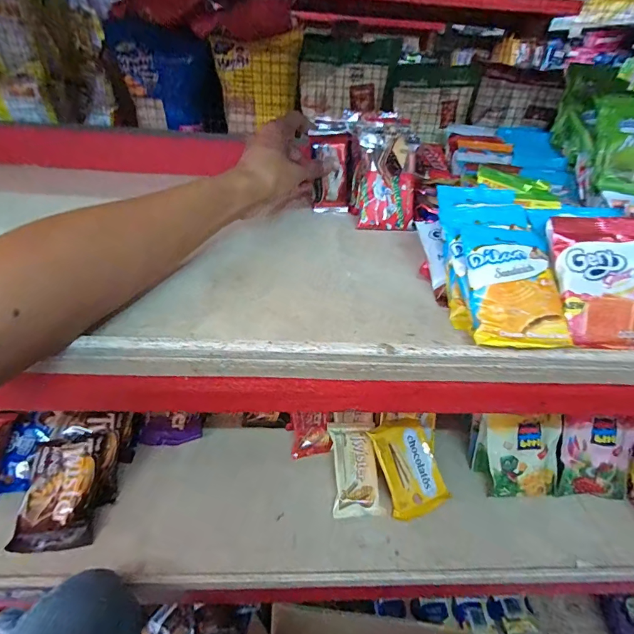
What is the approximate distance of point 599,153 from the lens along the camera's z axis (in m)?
0.43

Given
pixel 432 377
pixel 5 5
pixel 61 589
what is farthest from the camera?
pixel 5 5

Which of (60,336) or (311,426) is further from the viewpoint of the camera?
(311,426)

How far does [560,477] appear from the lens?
1.940 ft

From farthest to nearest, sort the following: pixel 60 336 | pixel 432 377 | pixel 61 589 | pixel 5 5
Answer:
1. pixel 5 5
2. pixel 61 589
3. pixel 432 377
4. pixel 60 336

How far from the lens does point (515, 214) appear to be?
0.32 metres

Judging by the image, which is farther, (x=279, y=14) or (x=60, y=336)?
(x=279, y=14)

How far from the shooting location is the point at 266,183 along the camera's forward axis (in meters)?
0.35

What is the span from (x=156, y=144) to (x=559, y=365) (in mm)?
604

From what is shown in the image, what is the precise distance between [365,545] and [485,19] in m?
1.86

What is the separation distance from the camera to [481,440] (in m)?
0.61

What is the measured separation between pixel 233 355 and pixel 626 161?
478mm

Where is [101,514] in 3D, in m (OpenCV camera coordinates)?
(-0.309, 0.283, 0.537)

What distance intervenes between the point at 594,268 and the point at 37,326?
0.37 meters

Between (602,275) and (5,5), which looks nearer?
(602,275)

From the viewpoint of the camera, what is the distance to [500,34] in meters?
1.51

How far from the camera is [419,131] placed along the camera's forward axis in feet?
1.83

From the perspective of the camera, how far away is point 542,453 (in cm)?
57.3

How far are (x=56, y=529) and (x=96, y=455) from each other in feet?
0.33

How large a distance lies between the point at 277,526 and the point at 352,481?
127mm

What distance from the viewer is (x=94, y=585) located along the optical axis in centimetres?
41.6

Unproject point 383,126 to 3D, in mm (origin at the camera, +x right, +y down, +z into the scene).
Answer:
(79, -227, 447)

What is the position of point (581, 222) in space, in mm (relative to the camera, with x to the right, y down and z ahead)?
(207, -74, 293)
